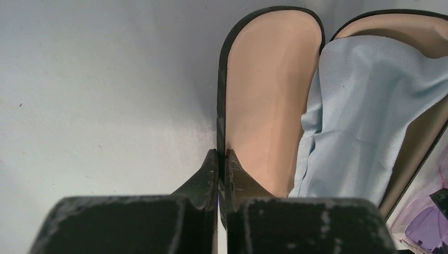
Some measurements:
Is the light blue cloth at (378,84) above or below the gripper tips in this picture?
above
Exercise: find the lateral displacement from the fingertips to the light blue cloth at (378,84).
3.3 inches to the right
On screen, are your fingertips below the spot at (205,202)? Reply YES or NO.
NO
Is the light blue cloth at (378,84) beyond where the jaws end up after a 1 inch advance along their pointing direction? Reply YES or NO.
NO
